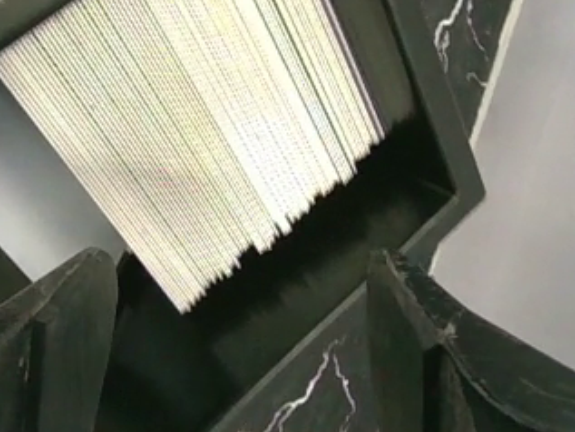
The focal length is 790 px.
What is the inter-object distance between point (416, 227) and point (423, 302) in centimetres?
10.1

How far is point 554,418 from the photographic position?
65 millimetres

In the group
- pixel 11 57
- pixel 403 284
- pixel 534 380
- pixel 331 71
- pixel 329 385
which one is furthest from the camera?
pixel 329 385

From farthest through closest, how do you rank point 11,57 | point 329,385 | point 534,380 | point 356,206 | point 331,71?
point 329,385 → point 356,206 → point 331,71 → point 11,57 → point 534,380

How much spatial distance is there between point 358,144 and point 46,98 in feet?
0.291

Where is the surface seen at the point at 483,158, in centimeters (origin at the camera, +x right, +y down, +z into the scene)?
(8.7, -2.6, 35.2)

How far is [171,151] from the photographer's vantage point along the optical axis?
0.177 m

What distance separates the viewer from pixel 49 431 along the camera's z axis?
102mm

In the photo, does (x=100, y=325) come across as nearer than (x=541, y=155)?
Yes

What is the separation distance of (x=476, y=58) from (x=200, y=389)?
7.29 inches

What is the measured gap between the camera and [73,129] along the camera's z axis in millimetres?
160

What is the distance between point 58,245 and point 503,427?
0.497 feet

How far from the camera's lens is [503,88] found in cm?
33.8

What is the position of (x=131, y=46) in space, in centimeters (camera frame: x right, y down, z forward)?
(-3.2, -3.5, 15.9)

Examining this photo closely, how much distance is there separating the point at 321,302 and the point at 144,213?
53 millimetres

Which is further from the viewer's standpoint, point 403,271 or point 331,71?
point 331,71

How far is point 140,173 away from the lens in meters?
0.174

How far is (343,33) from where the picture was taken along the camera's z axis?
19.4cm

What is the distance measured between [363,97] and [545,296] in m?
0.181

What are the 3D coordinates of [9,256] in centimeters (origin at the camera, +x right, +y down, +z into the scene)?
(-6.6, 1.0, 18.7)

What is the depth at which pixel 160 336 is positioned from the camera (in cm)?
20.8

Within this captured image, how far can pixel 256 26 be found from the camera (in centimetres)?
17.6
